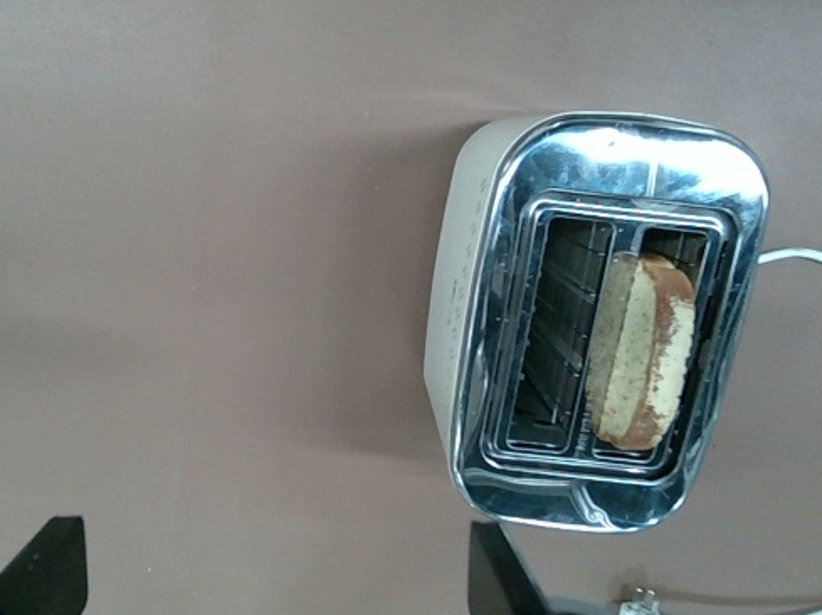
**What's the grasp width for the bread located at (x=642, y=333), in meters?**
It measures about 0.054 m.

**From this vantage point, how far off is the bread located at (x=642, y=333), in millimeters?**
Roughly 335 mm.

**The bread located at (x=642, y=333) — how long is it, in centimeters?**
Roughly 10.6 cm.

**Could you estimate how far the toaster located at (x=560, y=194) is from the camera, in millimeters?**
About 349 mm from the camera.

